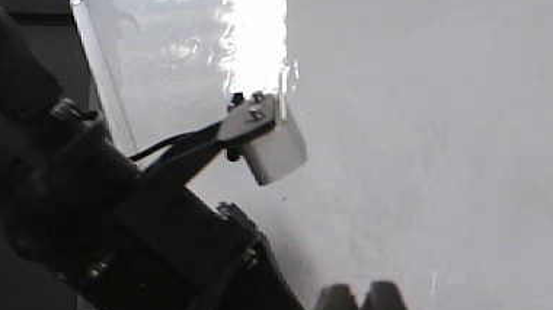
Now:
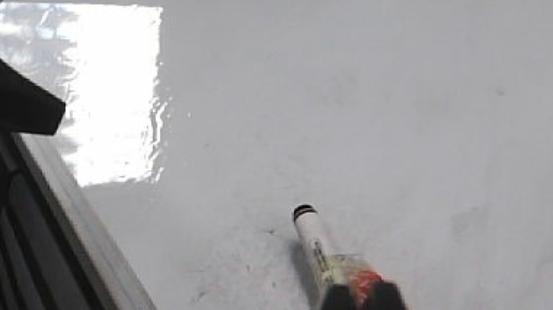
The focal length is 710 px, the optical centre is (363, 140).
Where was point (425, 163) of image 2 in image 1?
[516, 278]
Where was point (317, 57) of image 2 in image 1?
[404, 99]
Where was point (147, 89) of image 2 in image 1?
hidden
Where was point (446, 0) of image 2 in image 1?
out of view
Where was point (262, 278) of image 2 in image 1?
out of view
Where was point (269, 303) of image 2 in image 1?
out of view
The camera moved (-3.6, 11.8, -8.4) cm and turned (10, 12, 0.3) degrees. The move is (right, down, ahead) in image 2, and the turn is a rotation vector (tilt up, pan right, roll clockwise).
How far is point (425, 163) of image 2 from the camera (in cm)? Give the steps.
Same point in image 1: (516, 278)
Lens distortion: small
With the camera's turn undone = (516, 278) rotated by (-10, -12, -0.3) degrees = (370, 408)
Shift in y = 408 − 163 = 245 px
Pixels from centre = 408 − 140 = 268 px
Depth = (focal length × move down − pixels from centre × move ahead) ÷ shift = (710 × 11.8 − 268 × (-8.4)) ÷ 245 = (8378 − (-2251.2)) ÷ 245 = 10629.2 ÷ 245 = 43.4 cm
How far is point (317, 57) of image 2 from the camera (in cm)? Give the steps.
Same point in image 1: (404, 99)
Lens distortion: small
With the camera's turn undone = (404, 99) rotated by (-10, -12, -0.3) degrees = (254, 224)
Shift in y = 224 − 57 = 167 px
Pixels from centre = 224 − 140 = 84 px
Depth = (focal length × move down − pixels from centre × move ahead) ÷ shift = (710 × 11.8 − 84 × (-8.4)) ÷ 167 = (8378 − (-705.6)) ÷ 167 = 9083.6 ÷ 167 = 54.4 cm
